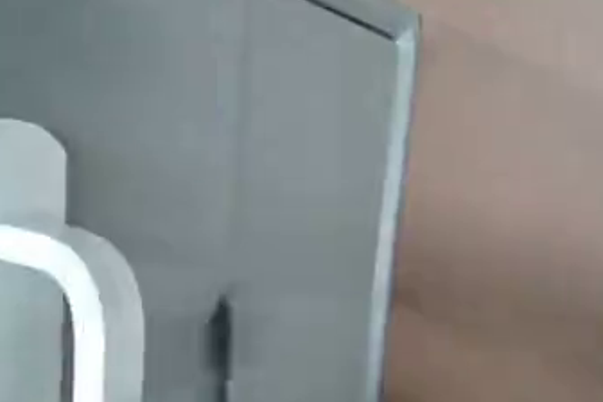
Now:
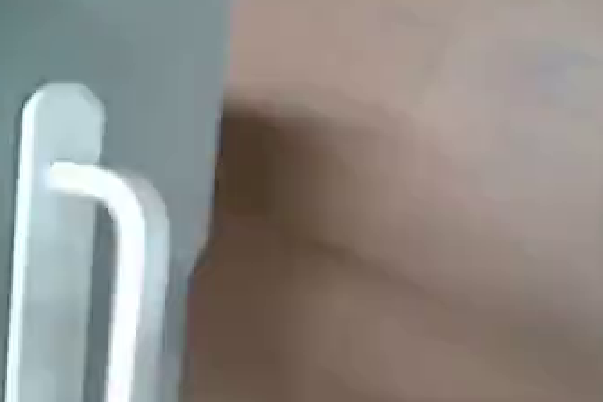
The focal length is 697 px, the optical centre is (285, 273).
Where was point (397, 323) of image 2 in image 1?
out of view
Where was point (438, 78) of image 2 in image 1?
out of view
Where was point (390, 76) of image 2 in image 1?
out of view
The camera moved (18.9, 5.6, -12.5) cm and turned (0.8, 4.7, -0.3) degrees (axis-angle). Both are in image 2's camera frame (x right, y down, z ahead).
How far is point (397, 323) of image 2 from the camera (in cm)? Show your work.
Same point in image 1: out of view, so can't triangulate
Estimated depth ≈ 41.3 cm
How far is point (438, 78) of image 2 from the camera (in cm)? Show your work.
Same point in image 1: out of view, so can't triangulate
Estimated depth ≈ 38.8 cm
